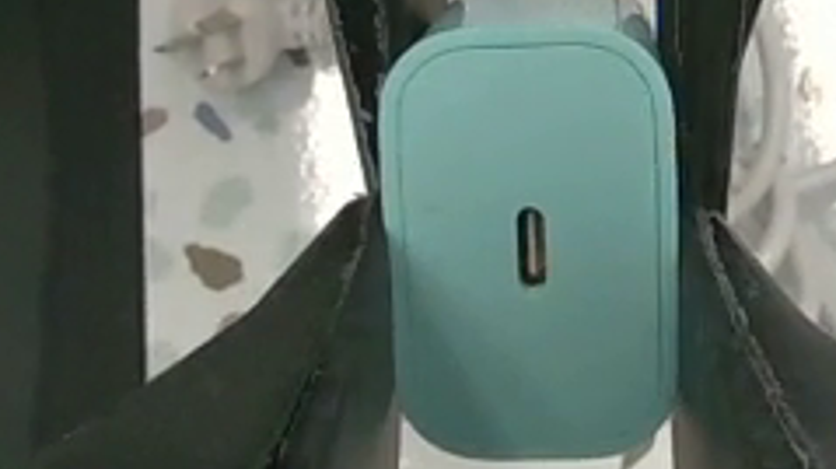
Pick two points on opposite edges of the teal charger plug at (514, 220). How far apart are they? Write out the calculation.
Real size: about 2.7 cm
Edge pixels: (386, 220), (676, 220)
Apparent size = 676 - 386 = 290 px
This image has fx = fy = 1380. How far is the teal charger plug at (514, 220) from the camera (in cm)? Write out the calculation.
Distance from the camera = focal length * real size / apparent size = 1380 * 2.7 / 290 = 12.8 cm
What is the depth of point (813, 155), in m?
0.413
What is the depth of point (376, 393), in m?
0.092
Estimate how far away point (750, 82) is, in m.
0.424
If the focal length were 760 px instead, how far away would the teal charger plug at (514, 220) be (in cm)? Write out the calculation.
Distance from the camera = focal length * real size / apparent size = 760 * 2.7 / 290 = 7.1 cm
